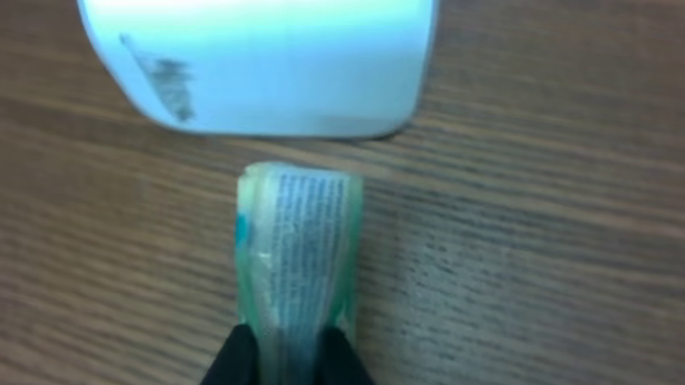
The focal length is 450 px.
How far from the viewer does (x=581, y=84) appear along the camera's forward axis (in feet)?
0.520

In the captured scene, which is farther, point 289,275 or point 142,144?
point 142,144

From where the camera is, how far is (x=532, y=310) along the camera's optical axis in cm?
14.1

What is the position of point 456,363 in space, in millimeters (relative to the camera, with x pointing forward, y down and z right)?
(137, 50, 33)

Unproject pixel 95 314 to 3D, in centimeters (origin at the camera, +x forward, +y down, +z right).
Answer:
(14.2, 4.0, -8.1)

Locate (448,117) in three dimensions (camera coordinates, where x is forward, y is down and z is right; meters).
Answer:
(0.157, -0.025, 0.035)

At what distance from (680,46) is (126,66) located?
0.586 ft

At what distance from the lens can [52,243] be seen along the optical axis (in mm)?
149

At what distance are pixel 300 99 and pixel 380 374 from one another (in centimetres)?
8.5

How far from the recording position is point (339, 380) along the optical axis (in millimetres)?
70

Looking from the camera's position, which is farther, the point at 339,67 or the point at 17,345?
the point at 17,345

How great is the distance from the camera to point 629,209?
148 mm

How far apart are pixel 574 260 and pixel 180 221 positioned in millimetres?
126

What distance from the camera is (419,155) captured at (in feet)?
0.504

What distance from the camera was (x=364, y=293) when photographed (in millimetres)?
143

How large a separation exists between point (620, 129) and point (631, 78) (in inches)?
0.75

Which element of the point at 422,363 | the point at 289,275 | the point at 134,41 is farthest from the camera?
the point at 422,363

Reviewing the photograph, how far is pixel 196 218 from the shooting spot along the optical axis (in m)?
0.150

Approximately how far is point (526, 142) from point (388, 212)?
0.168ft

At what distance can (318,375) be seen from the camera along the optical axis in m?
0.085

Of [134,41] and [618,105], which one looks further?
[618,105]

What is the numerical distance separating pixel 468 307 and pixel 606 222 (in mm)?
51

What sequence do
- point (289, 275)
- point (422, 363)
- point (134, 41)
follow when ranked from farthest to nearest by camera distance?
1. point (422, 363)
2. point (134, 41)
3. point (289, 275)
